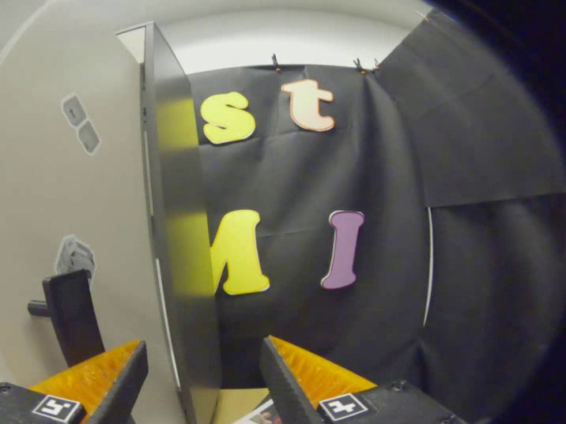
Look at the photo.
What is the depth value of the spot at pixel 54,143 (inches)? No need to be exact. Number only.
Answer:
5
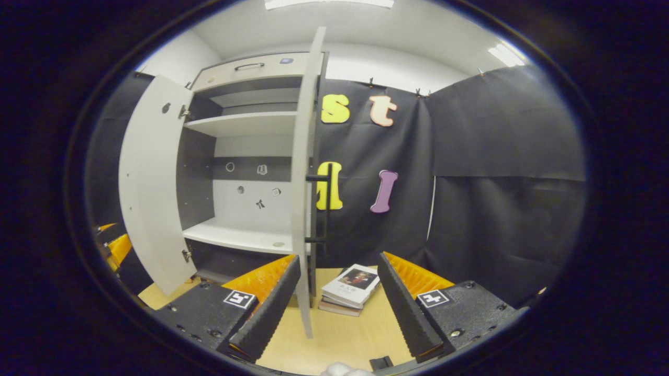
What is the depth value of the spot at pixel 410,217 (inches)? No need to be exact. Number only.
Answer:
41
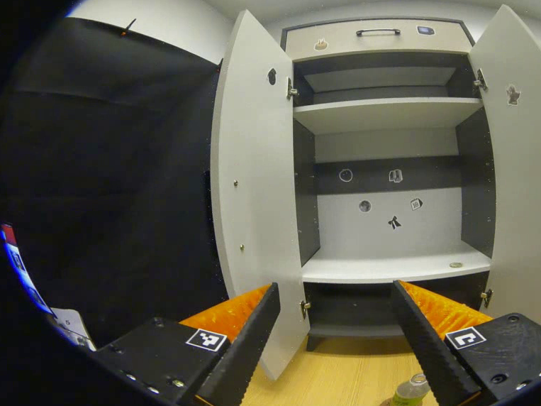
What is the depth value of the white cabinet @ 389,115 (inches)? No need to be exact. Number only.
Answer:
18
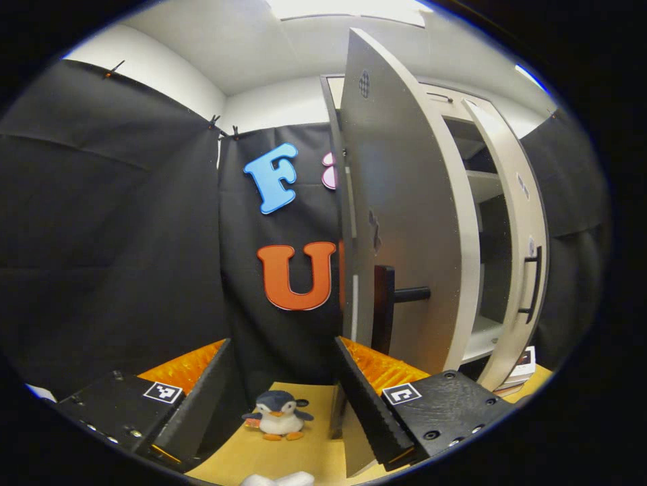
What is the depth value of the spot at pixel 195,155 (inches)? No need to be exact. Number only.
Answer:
28
